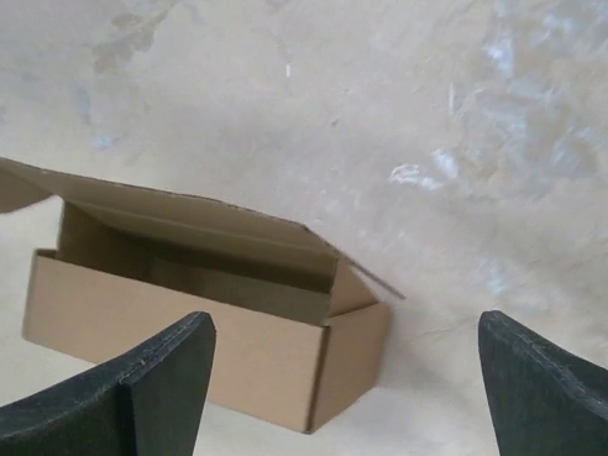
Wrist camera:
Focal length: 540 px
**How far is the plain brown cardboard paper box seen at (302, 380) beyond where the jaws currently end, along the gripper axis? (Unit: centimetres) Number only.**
2.7

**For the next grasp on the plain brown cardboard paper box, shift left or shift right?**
left

